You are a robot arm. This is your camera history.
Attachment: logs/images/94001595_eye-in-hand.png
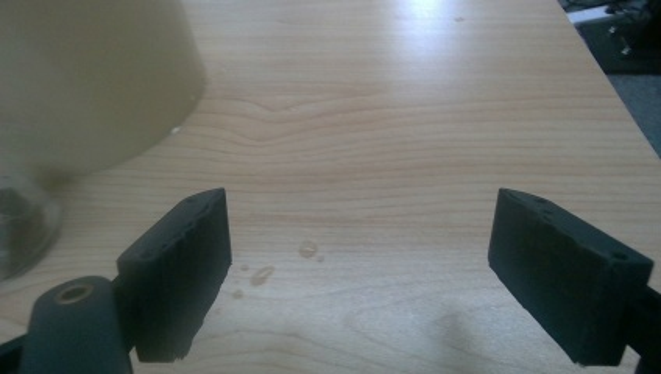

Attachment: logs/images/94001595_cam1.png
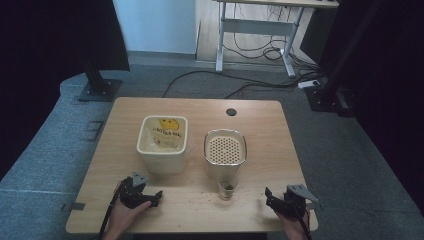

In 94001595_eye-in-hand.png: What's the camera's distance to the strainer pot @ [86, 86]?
Close to 6.2 inches.
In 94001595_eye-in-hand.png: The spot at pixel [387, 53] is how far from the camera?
I'd say 9.6 inches.
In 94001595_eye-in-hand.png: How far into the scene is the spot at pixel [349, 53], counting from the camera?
Estimated at 9.8 inches.
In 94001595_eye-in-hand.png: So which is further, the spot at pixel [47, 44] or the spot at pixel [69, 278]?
Probably the spot at pixel [69, 278].
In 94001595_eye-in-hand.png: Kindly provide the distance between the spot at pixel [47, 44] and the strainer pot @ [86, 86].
About 0.9 inches, straight-line.
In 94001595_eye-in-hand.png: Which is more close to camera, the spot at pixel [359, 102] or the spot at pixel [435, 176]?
That would be the spot at pixel [435, 176].
